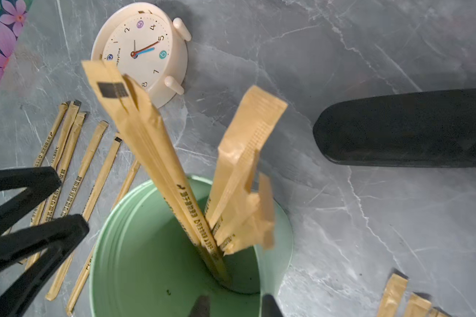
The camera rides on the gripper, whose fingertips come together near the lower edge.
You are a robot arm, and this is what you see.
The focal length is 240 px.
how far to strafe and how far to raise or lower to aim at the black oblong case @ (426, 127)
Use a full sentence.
For the TCP to aim directly at the black oblong case @ (426, 127), the required in-plane correction is 6.3in to the right and 1.1in up.

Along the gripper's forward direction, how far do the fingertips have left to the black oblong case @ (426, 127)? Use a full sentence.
The along-axis distance from the fingertips to the black oblong case @ (426, 127) works out to 5.2in.

